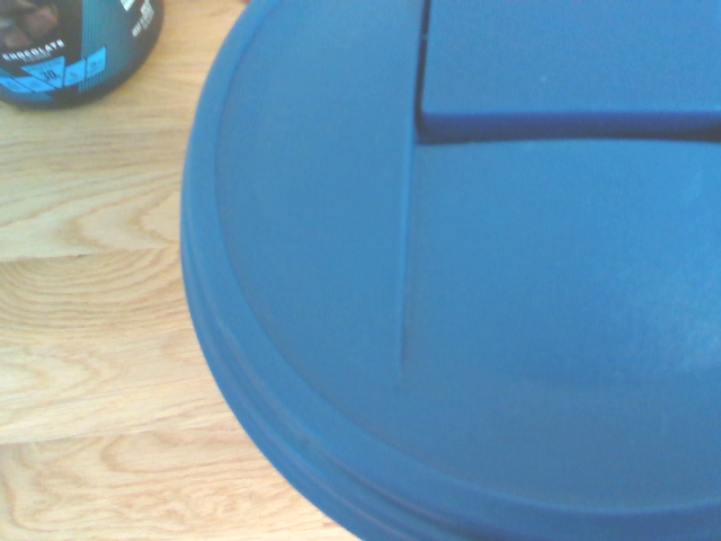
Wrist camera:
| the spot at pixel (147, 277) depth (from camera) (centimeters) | 37 |
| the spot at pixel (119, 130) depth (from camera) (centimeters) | 41 |
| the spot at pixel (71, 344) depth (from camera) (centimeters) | 36 |
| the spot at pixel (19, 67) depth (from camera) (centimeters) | 38 |
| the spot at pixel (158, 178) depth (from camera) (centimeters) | 40 |
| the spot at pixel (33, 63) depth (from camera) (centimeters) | 38 |
